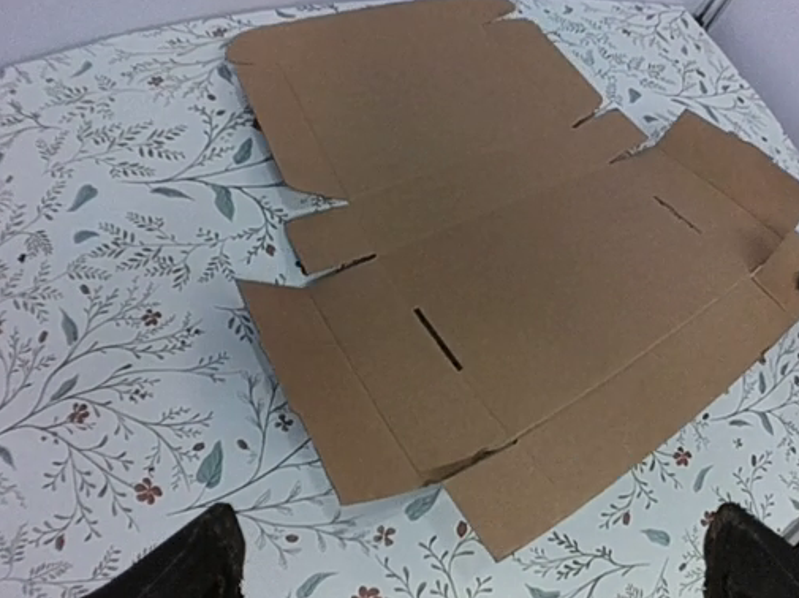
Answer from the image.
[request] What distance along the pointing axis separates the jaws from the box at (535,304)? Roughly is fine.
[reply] 30 centimeters
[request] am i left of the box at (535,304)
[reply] yes
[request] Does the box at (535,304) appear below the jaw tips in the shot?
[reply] no
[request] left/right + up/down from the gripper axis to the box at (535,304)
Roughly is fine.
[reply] 5 centimeters right, then 11 centimeters down
